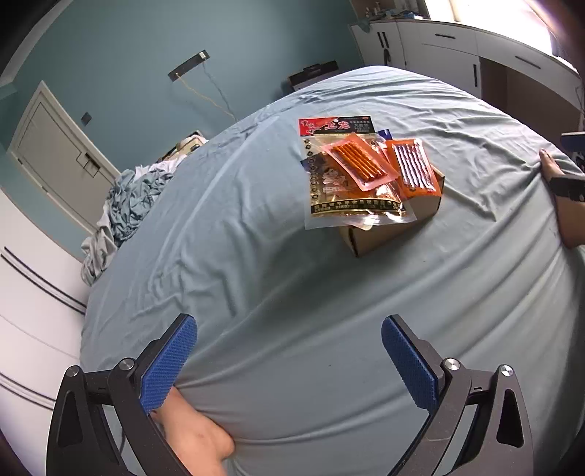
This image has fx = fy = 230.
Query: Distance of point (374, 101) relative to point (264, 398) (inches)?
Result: 32.2 inches.
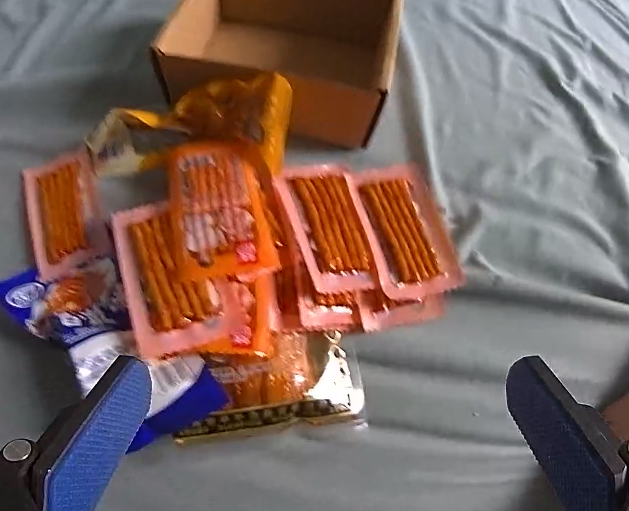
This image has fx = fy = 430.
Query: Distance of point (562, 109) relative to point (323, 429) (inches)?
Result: 14.0 inches.
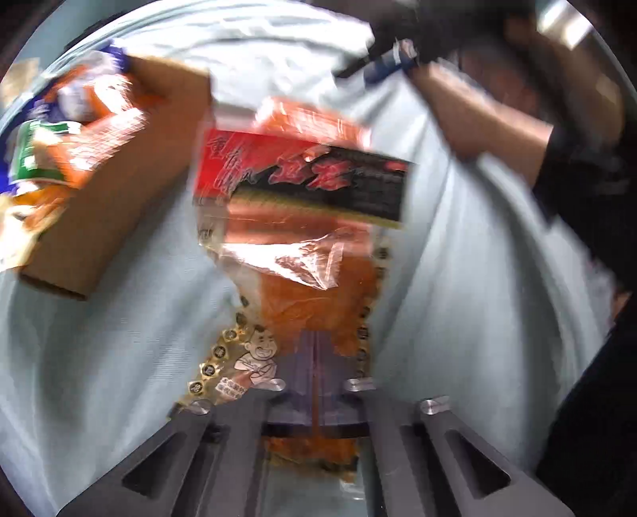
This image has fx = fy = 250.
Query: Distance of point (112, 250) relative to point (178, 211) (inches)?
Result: 2.5 inches.
